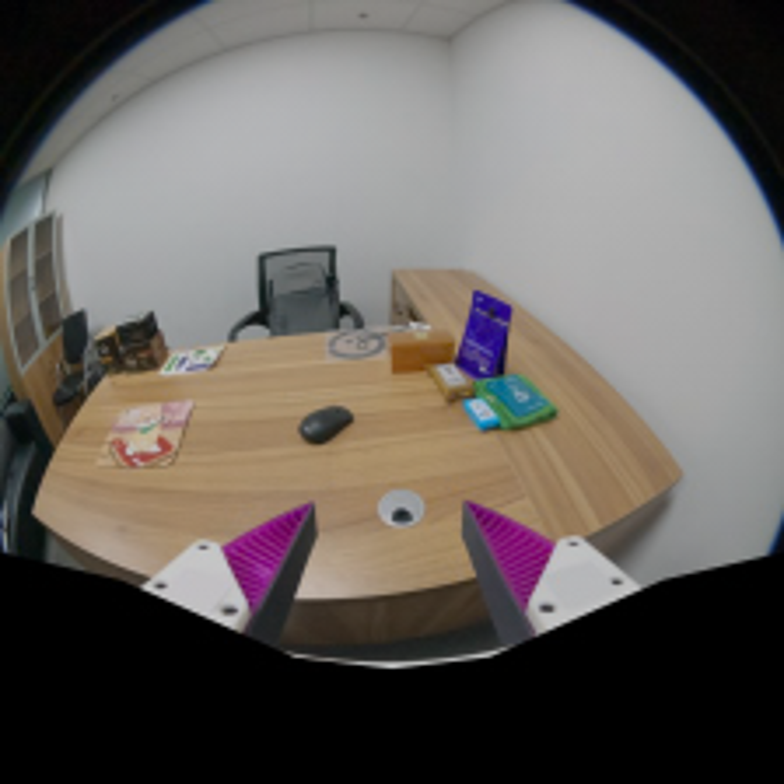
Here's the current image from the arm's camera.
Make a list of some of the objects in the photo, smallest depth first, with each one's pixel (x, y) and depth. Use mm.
1. black computer mouse: [323, 425]; 539 mm
2. small blue packet: [481, 414]; 584 mm
3. green packet: [540, 407]; 597 mm
4. small brown packet: [453, 383]; 648 mm
5. small blue packet: [484, 341]; 682 mm
6. orange cardboard box: [411, 351]; 709 mm
7. white printed booklet: [180, 362]; 764 mm
8. black mesh office chair: [299, 288]; 1370 mm

